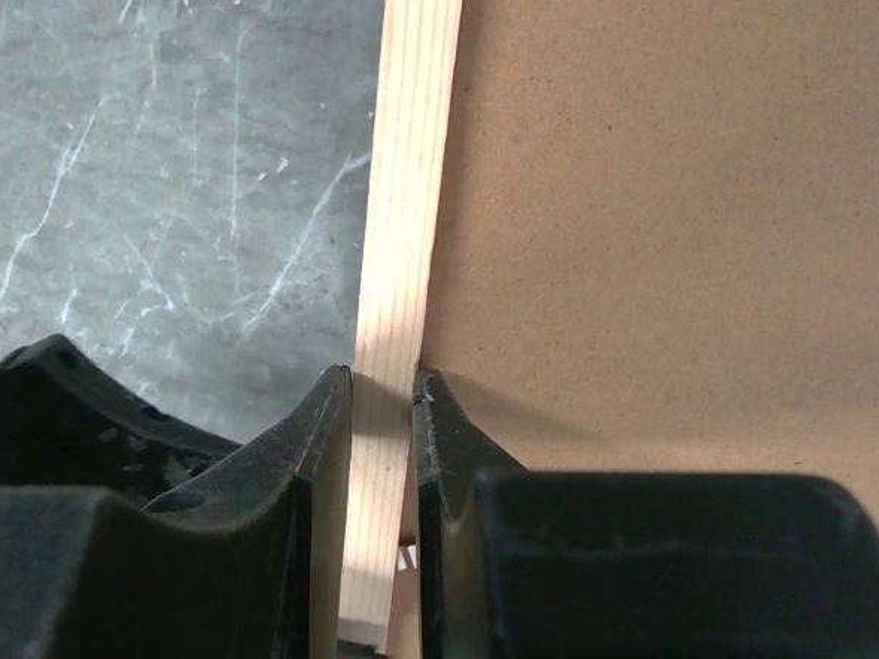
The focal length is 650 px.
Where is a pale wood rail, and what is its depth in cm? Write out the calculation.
Location: (417, 123)
Opposite edges: (360, 290), (426, 297)
Apparent size = √((426 − 360)² + (297 − 290)²) = 66 px
Physical size ≈ 1.6 cm
Distance from the camera = focal length × physical size ÷ apparent size = 650 × 1.6 ÷ 66 = 15.8 cm
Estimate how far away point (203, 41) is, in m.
0.29
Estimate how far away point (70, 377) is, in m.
0.20
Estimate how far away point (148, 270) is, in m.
0.34
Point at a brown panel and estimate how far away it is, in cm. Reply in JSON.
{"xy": [738, 242], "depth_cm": 15.7}
